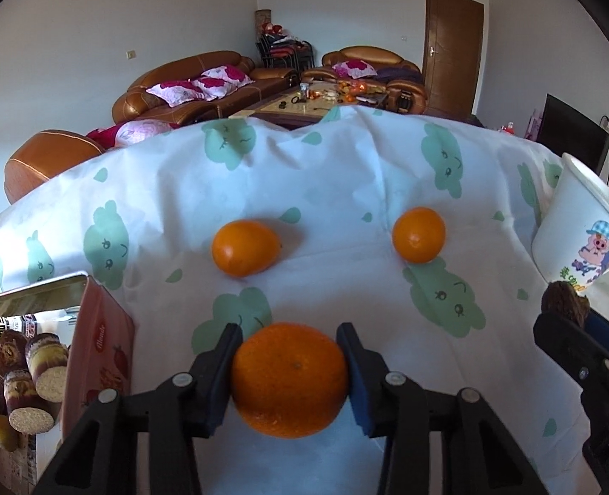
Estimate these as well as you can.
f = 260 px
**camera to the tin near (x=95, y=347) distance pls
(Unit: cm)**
8.7

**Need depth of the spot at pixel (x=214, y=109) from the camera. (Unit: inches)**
71.4

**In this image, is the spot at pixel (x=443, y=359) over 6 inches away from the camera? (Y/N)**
N.

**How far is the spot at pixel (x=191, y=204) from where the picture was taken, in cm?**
16.6

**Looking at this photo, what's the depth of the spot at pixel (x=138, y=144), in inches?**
6.4

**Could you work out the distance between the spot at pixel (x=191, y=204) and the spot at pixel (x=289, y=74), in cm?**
336.7

